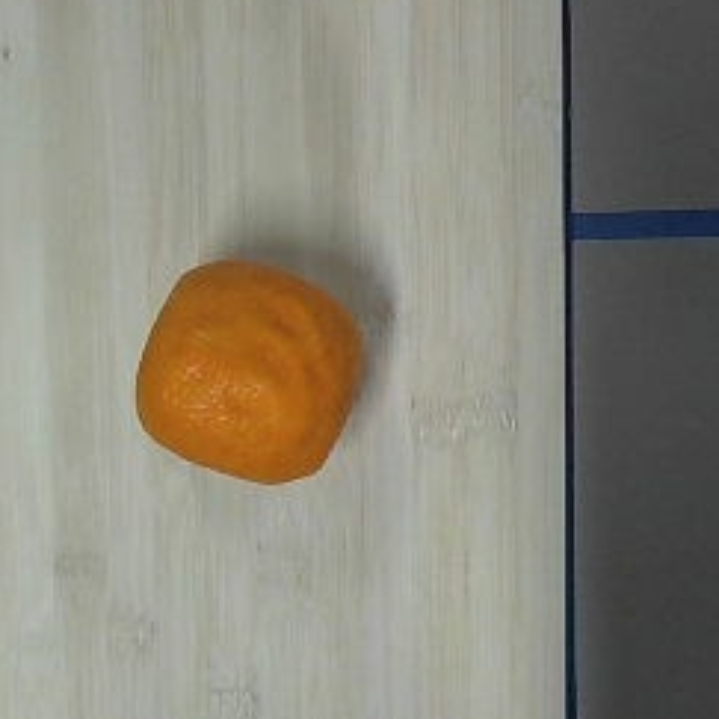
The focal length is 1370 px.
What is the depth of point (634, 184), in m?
0.50
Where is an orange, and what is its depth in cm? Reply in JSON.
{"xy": [250, 371], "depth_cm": 43.0}
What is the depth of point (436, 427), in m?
0.50
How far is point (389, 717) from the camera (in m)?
0.51
